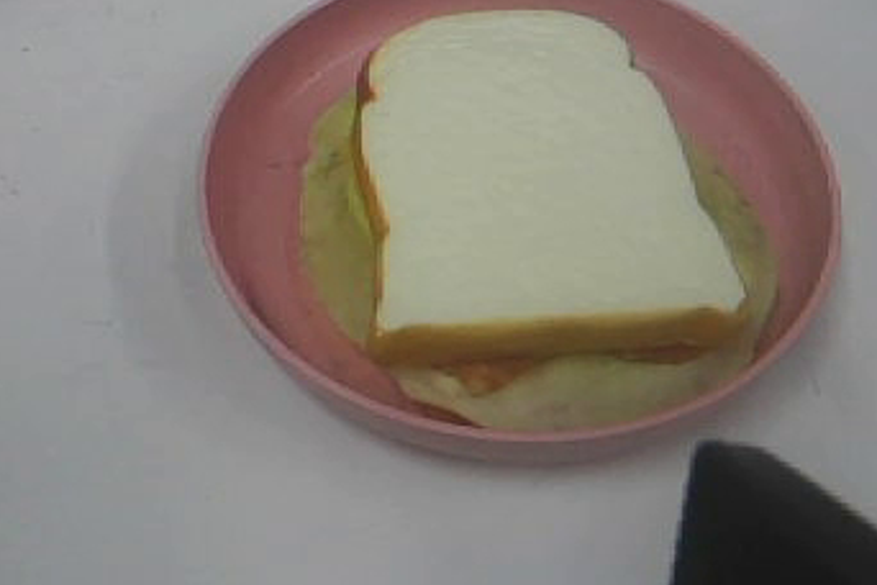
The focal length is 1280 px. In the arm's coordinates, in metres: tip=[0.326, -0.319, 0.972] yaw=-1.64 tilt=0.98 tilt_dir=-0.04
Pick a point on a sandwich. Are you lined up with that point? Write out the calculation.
Sandwich: pixel (542, 193)
Where the gripper would land if lowered straight down: below the image
Error right in the image ≈ 0.071 m
Error up in the image ≈ 0.185 m
Image right, in the arm's axes = (cos(yaw), sin(yaw)) = (cos(-1.64), sin(-1.64)) = (-0.069, -0.998)
Image up, in the arm's axes = (-sin(yaw), cos(yaw)) = (0.998, -0.069)
Move = error right × image right + error up × image up = 0.071 × (-0.069, -0.998) + 0.185 × (0.998, -0.069) = (0.180, -0.084) m
Target = tip + move = (0.326, -0.319) + (0.180, -0.084) = (0.506, -0.403) m
Length of the move = √(0.180² + (-0.084)²) = 0.199 m
Lined up (within 0.02 m)? 0.199 ≥ 0.02, so no
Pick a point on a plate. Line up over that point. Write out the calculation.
Plate: pixel (260, 168)
Where the gripper would land if lowered straight down: below the image
Error right in the image ≈ -0.017 m
Error up in the image ≈ 0.232 m
Image right, in the arm's axes = (cos(yaw), sin(yaw)) = (cos(-1.64), sin(-1.64)) = (-0.069, -0.998)
Image up, in the arm's axes = (-sin(yaw), cos(yaw)) = (0.998, -0.069)
Move = error right × image right + error up × image up = -0.017 × (-0.069, -0.998) + 0.232 × (0.998, -0.069) = (0.233, 0.001) m
Target = tip + move = (0.326, -0.319) + (0.233, 0.001) = (0.559, -0.318) m
Length of the move = √(0.233² + 0.001²) = 0.233 m
Lined up before the move (within 0.02 m)? 0.233 ≥ 0.02, so no
